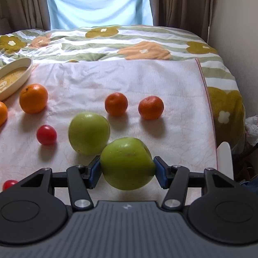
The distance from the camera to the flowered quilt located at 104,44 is 83.9 cm.
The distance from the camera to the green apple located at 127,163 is 11.5 cm.
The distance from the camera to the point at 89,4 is 112.7 cm.
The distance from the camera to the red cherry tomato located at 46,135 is 19.8 cm.
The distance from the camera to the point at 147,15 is 122.0 cm.
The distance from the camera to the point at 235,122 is 46.9 cm.
